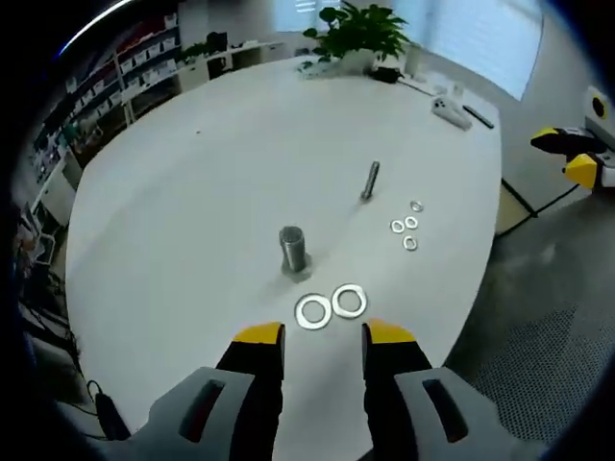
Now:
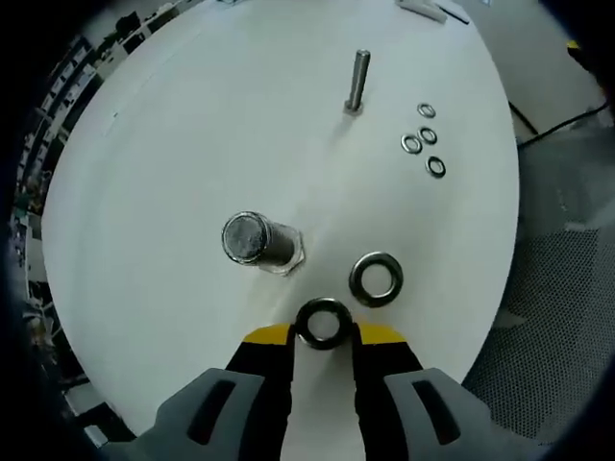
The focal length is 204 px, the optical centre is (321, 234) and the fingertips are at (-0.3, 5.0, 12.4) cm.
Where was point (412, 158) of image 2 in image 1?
[394, 236]
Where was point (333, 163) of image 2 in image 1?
[342, 228]
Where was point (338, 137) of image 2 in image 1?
[350, 214]
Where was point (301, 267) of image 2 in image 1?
[307, 278]
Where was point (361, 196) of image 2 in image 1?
[354, 251]
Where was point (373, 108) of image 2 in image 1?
[379, 200]
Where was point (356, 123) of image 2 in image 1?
[363, 207]
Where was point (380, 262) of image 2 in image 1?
[355, 292]
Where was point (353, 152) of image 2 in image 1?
[356, 224]
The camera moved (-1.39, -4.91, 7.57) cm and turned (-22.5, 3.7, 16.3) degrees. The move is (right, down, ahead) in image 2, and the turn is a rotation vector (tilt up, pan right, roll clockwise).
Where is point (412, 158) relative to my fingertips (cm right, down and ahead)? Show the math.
In image 1: (394, 236)
Lens distortion: too large to triangulate
Depth by eye ≈ 14.1 cm
Right of the camera ≈ 7.2 cm
Down from the camera ≈ -5.9 cm
Offset = (right, down, depth) − fingertips = (7.2, -5.9, 14.1) − (-0.3, 5.0, 12.4) = (7.5, -10.9, 1.7) cm
Would closing now pinch that exact spot? no
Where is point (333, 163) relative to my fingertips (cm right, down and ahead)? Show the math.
In image 1: (342, 228)
Lens distortion: too large to triangulate
Depth by eye ≈ 14.0 cm
Right of the camera ≈ 0.9 cm
Down from the camera ≈ -5.1 cm
Offset = (right, down, depth) − fingertips = (0.9, -5.1, 14.0) − (-0.3, 5.0, 12.4) = (1.2, -10.1, 1.6) cm
Would closing now pinch that exact spot? no
